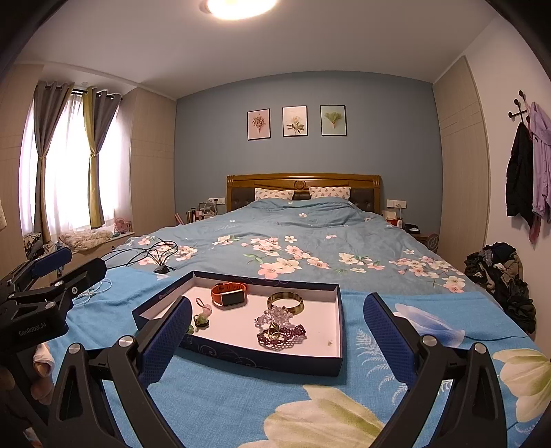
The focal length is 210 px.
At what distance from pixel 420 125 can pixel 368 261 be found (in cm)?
218.1

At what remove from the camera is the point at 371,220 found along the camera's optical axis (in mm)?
1705

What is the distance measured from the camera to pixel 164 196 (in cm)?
262.2

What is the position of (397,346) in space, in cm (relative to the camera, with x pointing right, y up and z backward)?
(5.0, -4.5, -7.0)

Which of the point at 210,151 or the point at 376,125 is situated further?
the point at 210,151

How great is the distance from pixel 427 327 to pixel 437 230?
2517 mm

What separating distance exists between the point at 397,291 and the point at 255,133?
7.889ft

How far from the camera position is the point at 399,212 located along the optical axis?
2139 millimetres

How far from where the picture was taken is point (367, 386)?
0.17 meters

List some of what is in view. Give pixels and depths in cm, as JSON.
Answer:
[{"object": "shallow navy cardboard tray", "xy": [261, 358], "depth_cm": 20.6}, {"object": "soft blue floral blanket", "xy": [220, 406], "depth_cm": 15.5}]

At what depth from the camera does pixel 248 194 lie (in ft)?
7.99

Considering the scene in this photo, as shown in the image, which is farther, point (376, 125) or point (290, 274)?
point (376, 125)

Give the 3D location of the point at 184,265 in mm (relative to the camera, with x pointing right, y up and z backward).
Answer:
(-329, -94, -704)

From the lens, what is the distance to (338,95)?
2.00 m

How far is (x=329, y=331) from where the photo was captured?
0.28 meters

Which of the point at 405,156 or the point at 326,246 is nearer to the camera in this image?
the point at 326,246

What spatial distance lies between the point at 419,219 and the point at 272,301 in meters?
2.44

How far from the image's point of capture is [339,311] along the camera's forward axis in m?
0.29
